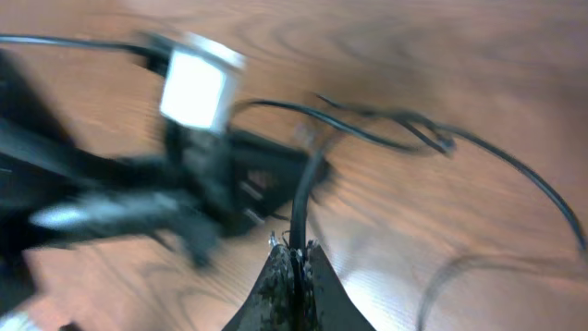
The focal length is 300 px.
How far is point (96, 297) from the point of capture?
57.6 cm

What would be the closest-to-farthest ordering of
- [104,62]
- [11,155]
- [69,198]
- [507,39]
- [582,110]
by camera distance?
[11,155], [69,198], [582,110], [507,39], [104,62]

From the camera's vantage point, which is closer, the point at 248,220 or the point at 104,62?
the point at 248,220

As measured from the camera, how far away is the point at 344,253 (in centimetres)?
39.2

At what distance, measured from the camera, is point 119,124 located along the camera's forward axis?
64.9 centimetres

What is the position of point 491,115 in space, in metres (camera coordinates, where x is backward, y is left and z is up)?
(-0.350, -0.231, 0.059)

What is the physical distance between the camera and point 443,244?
346 mm

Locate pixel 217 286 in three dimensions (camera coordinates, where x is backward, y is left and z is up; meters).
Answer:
(-0.464, 0.119, -0.187)

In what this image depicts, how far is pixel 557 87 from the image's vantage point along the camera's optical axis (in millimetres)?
328

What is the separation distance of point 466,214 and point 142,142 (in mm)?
576

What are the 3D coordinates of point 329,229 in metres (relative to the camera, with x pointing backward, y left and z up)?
(-0.406, -0.048, -0.087)

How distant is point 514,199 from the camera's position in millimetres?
325

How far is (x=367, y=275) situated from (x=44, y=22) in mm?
950

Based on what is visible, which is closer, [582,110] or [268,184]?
[268,184]

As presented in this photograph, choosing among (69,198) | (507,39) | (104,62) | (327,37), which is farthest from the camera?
(104,62)

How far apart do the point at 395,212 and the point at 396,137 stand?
0.10 m

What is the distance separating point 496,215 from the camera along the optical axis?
1.083ft

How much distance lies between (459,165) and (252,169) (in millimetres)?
276

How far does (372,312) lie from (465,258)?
0.13 metres

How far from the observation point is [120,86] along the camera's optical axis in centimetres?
67.3

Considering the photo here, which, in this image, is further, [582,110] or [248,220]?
[582,110]

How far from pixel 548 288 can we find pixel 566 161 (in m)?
0.13

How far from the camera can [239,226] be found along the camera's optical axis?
7.86 inches
